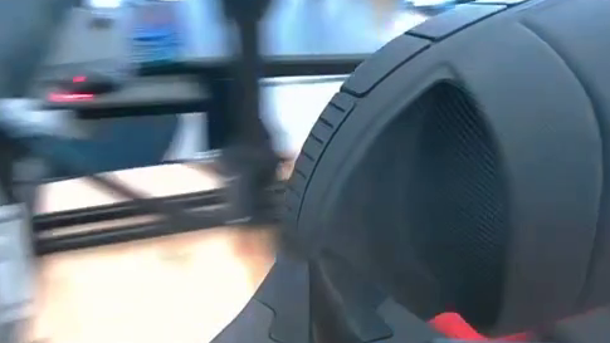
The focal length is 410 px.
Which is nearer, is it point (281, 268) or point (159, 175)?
point (281, 268)

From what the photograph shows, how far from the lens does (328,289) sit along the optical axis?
0.079 m

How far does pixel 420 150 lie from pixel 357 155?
29 millimetres

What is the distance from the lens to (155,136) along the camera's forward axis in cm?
83.3

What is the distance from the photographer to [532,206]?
0.110 metres

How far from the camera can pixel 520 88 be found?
0.108 m

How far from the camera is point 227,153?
1.980 ft

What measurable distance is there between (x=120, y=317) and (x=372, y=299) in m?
0.542

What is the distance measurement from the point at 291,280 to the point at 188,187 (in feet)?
2.199

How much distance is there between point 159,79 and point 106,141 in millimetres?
185

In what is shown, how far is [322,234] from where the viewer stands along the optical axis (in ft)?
0.341

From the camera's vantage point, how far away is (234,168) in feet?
2.028

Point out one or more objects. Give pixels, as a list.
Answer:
- wide strap [476,137]

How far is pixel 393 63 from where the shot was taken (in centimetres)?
11.2

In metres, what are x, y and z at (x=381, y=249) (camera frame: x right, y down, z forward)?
(0.024, 0.024, 0.129)

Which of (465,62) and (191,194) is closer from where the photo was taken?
(465,62)

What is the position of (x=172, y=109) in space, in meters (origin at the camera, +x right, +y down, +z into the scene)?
(-0.287, -0.133, 0.870)

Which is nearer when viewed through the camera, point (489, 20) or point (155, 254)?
point (489, 20)
